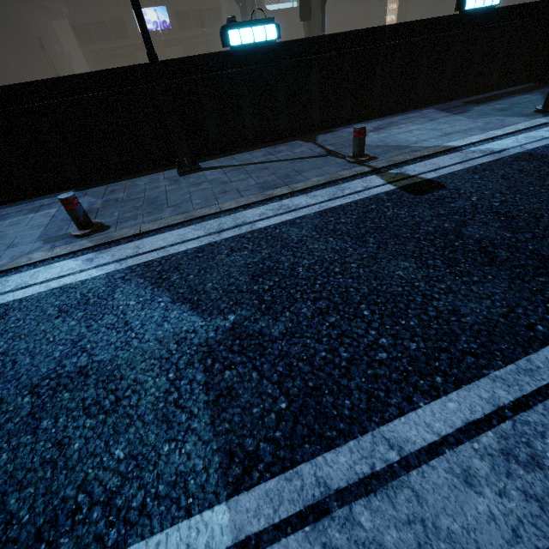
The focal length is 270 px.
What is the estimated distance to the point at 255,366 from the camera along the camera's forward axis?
212 centimetres

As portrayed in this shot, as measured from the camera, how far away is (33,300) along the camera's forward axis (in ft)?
10.4

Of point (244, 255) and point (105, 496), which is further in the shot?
point (244, 255)

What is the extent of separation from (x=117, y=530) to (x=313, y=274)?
234 centimetres

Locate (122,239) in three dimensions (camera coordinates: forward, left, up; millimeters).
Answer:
(4082, 2264, 517)

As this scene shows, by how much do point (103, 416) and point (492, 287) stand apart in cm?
333

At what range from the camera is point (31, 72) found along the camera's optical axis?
1718 inches

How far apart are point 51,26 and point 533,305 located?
3416 inches

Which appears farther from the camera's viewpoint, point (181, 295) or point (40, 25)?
point (40, 25)

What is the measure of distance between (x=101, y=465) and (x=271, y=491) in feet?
3.57

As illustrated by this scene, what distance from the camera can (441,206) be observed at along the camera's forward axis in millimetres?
3633

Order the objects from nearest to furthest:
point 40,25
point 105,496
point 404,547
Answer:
point 404,547 < point 105,496 < point 40,25

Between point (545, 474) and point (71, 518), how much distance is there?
8.39ft

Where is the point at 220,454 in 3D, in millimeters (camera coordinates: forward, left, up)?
(1686, 334, -1104)

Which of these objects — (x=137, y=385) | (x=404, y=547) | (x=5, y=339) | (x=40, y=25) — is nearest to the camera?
(x=404, y=547)

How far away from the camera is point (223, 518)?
1448mm

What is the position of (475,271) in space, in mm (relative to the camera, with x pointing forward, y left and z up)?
(2619, -1919, 29)

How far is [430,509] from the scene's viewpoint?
1.38 m

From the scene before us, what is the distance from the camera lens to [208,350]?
90.7 inches

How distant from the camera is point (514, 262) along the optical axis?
264 centimetres

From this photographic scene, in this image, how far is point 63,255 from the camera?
3.92 m

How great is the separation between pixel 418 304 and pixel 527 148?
462 centimetres

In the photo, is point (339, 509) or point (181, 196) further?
point (181, 196)
